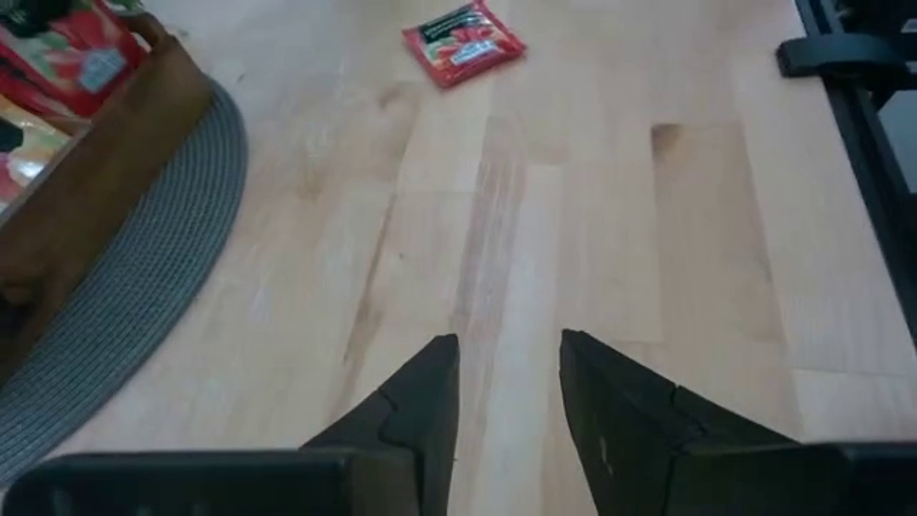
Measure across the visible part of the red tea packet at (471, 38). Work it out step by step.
Actual size ≈ 6.5 cm
Edges: (419, 61), (504, 25)
Apparent size = √((504 - 419)² + (61 - 25)²) = 92 px
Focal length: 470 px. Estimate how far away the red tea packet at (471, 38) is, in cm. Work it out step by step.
Distance = focal length · actual size / apparent size = 470 · 6.5 / 92 = 33.2 cm
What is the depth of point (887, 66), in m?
0.250
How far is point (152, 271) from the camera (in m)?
0.266
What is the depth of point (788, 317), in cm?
19.6
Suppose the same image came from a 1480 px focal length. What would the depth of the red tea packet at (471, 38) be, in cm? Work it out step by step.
Distance = focal length · actual size / apparent size = 1480 · 6.5 / 92 = 104.6 cm
